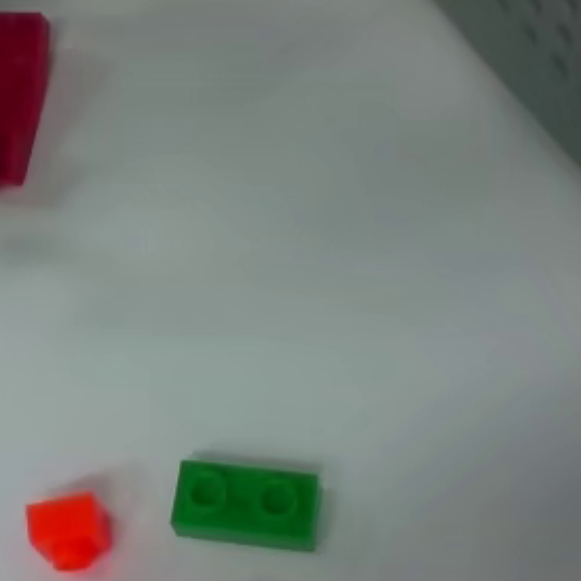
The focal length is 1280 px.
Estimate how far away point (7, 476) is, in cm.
30.6
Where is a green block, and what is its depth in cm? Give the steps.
Position in the image: (244, 505)
Edges: (176, 497), (318, 513)
Size in the image = √((318 − 176)² + (513 − 497)²) = 143 px
True size ≈ 3.2 cm
Distance = focal length × true size / size in the image = 1280 × 3.2 / 143 = 28.6 cm
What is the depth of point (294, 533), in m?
0.276
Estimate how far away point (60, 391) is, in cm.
31.2
